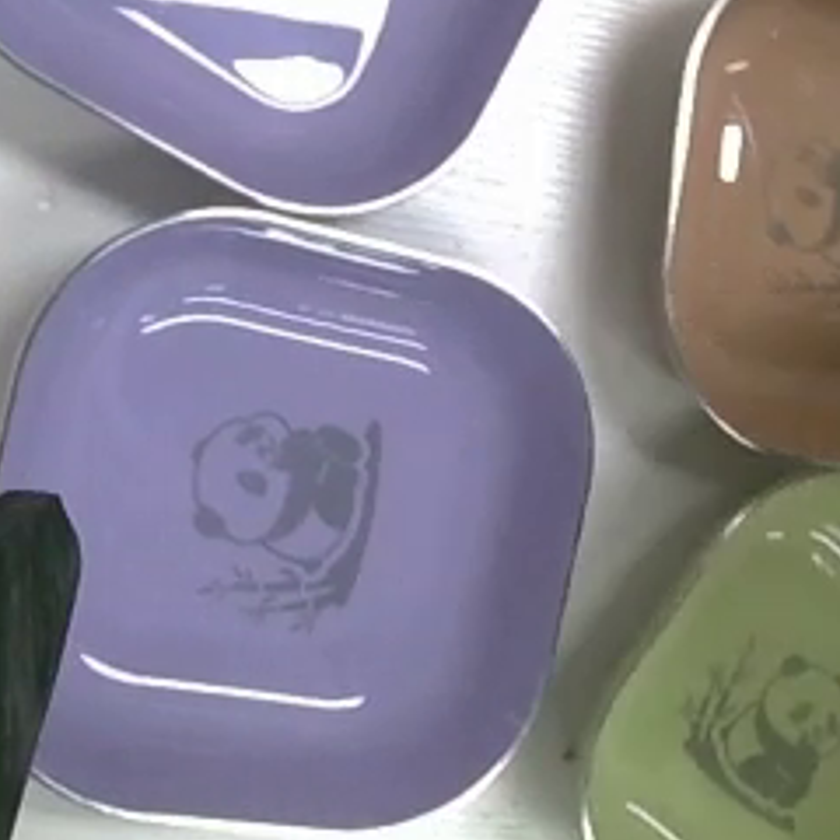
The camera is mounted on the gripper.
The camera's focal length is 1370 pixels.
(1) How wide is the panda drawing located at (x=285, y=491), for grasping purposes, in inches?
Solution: 1.8 inches
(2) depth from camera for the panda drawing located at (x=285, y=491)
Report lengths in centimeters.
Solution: 35.7 centimeters
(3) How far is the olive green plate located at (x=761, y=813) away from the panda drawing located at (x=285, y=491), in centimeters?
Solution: 18.0 centimeters
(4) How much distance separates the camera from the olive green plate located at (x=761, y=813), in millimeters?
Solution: 417 millimeters
